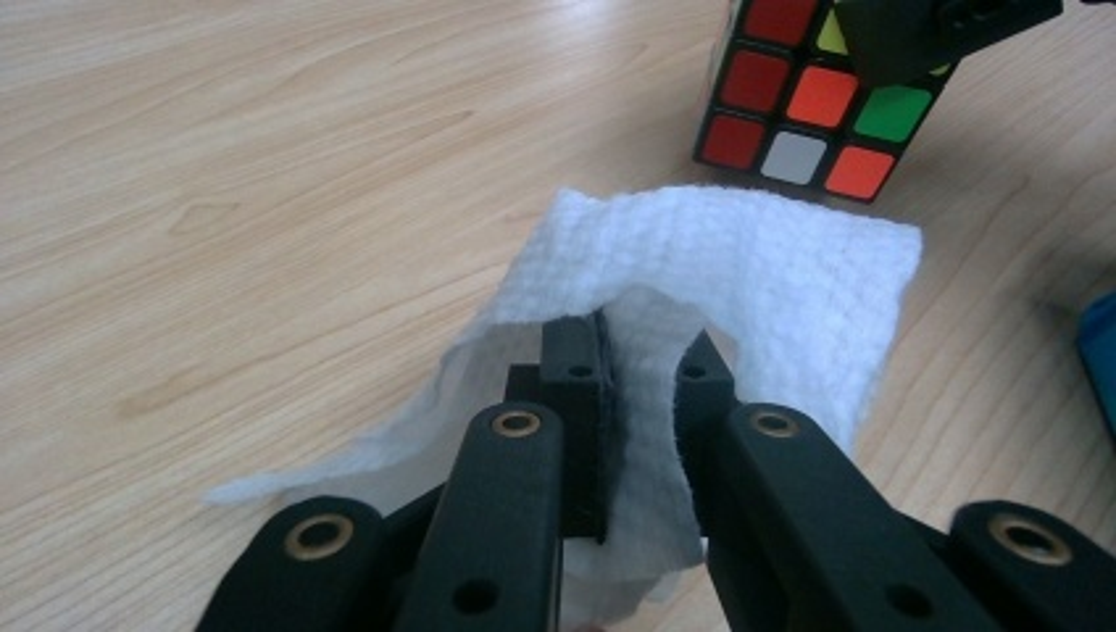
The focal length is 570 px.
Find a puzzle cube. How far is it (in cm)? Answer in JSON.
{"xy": [825, 111], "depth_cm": 15.5}
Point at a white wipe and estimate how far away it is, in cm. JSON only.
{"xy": [735, 283], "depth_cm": 8.6}
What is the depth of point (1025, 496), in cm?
14.5
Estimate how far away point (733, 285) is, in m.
0.086
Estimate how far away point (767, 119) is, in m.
0.160
